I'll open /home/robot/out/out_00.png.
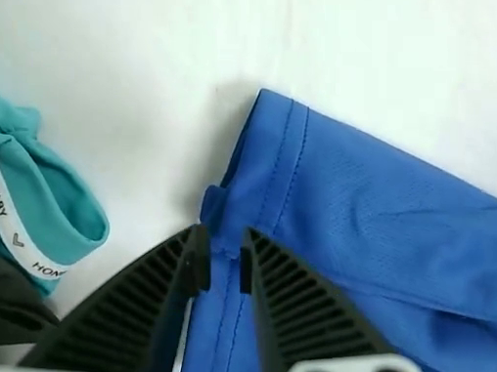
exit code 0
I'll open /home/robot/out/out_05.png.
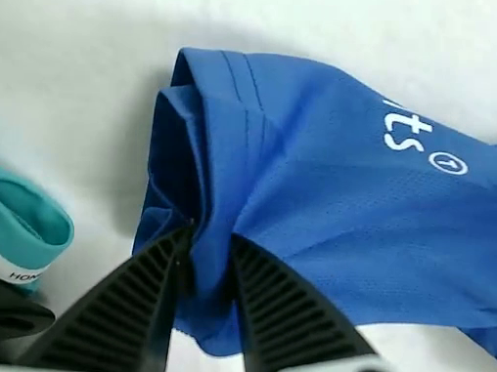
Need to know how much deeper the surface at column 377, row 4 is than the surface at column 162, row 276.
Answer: 0.042 m
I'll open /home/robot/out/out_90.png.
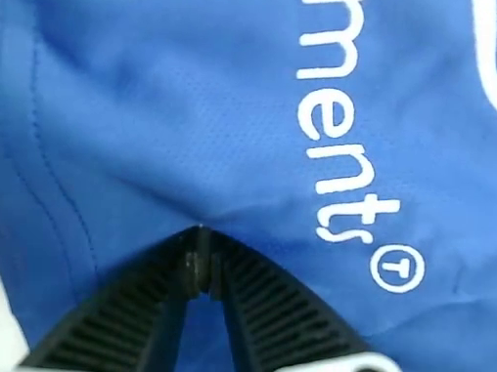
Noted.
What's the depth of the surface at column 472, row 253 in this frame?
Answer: 0.143 m
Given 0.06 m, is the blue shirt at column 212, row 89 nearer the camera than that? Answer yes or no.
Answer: No
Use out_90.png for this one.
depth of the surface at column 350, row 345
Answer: 0.085 m
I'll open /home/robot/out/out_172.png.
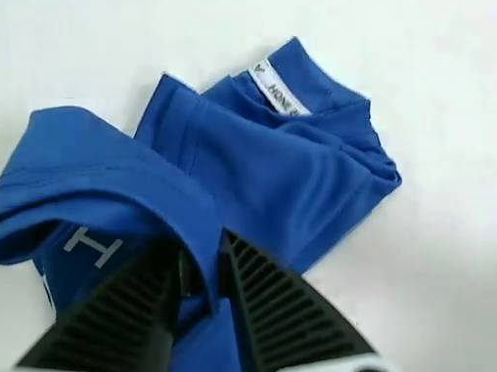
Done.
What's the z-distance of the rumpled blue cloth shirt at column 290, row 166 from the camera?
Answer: 0.184 m
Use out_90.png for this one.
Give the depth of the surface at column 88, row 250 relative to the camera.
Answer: 0.121 m
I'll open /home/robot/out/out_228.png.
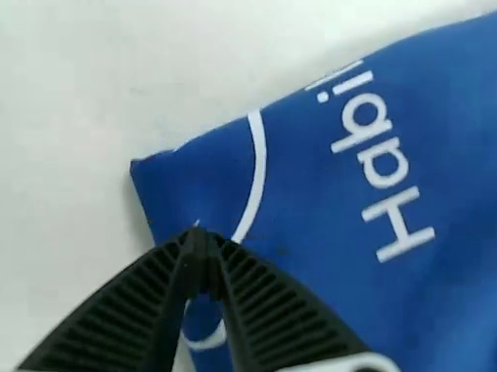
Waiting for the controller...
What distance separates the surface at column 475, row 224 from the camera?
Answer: 0.134 m
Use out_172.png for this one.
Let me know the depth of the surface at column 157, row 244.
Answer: 0.118 m
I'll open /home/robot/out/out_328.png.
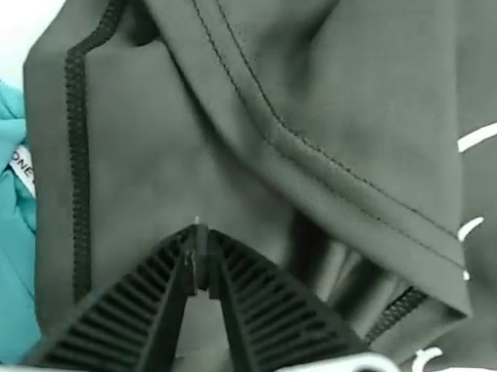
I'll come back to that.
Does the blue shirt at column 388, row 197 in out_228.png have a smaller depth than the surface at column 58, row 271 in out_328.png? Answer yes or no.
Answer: Yes
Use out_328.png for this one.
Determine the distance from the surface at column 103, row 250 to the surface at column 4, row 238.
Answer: 0.036 m
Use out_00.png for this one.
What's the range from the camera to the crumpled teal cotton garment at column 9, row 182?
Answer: 0.153 m
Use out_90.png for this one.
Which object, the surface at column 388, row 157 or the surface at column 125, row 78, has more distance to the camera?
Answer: The surface at column 388, row 157
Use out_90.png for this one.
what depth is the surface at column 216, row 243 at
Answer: 0.120 m
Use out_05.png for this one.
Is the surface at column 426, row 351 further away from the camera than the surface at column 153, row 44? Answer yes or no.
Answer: Yes
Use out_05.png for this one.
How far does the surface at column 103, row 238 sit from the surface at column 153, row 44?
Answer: 0.083 m
